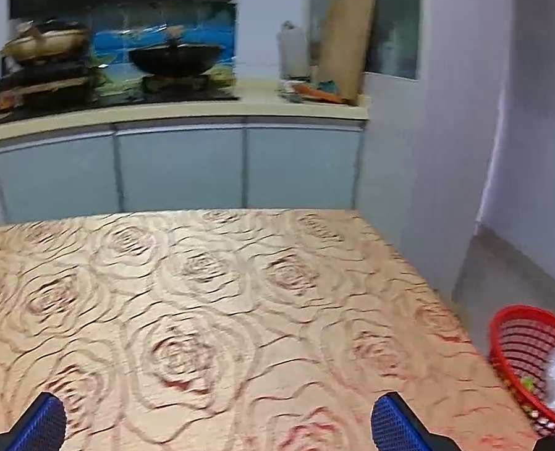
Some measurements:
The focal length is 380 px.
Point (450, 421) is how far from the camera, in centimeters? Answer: 24.7 cm.
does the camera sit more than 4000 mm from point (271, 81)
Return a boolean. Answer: False
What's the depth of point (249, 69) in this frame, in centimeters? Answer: 152.4 cm.
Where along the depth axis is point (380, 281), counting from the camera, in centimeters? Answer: 42.3 cm.
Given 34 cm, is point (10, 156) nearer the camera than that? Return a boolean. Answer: False
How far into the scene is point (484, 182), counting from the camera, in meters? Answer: 1.073 m.
